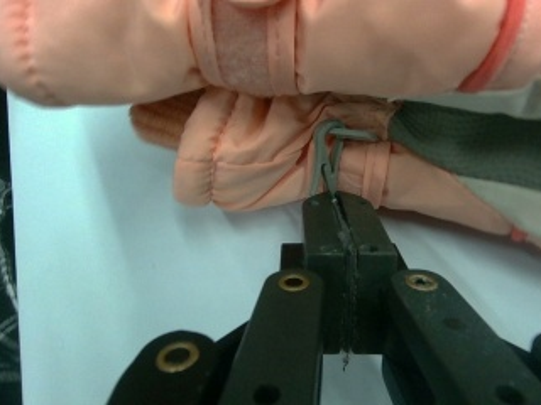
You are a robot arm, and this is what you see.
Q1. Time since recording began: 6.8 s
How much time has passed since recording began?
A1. 6.8 s

Q2. Out of the spot at [191, 255] and the spot at [354, 152], which is closer in?
A2. spot at [354, 152]

Q3. Which is closest to the camera between the point seen at [283, 159] and the spot at [230, 248]?
A3. point seen at [283, 159]

Q4. Estimate the distance that separates the spot at [354, 152] and the point seen at [283, 159]. Use inches.
A4. 1

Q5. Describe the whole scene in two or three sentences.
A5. A black gripper with brass-coloured rings at its joints reaches toward a grey hook or clip on a peach-coloured padded fabric item. The fabric has stitched seams, a dark grey-green strap and some red trim. It all rests on a plain pale surface, with something dark at the left edge.

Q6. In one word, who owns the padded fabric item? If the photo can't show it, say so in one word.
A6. Unknown

Q7. Quick check: how far is the spot at [355, 154] from the spot at [196, 140] (inches)?
A7. 2

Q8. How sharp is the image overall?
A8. A little soft and grainy

